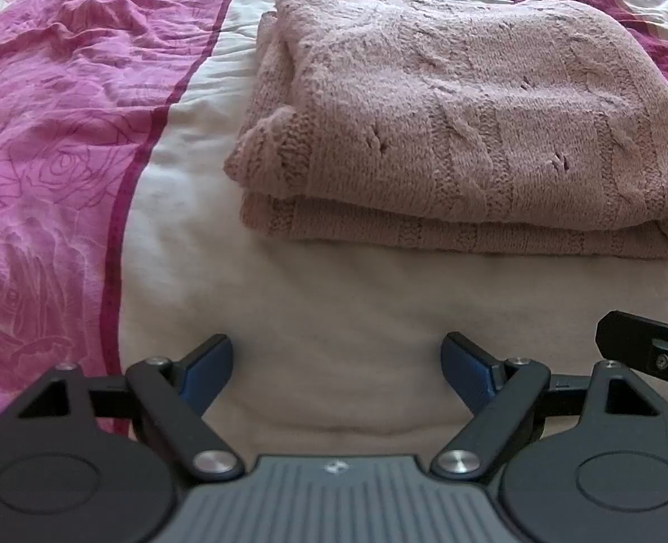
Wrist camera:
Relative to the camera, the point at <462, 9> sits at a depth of 0.212m.
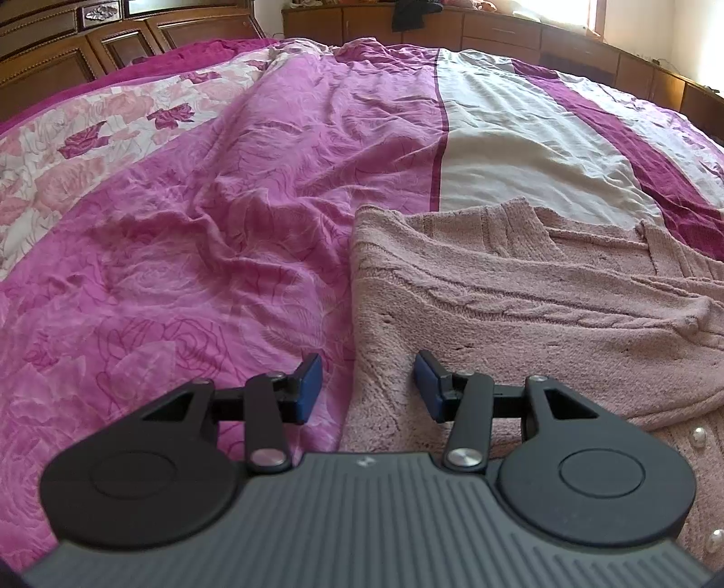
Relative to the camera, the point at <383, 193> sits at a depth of 0.310m.
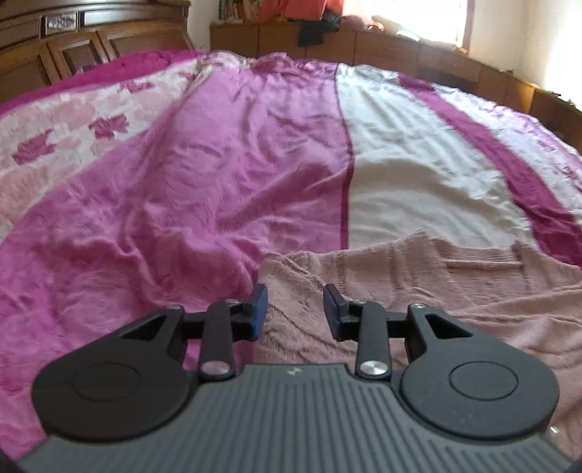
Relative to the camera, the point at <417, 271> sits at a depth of 0.231m.
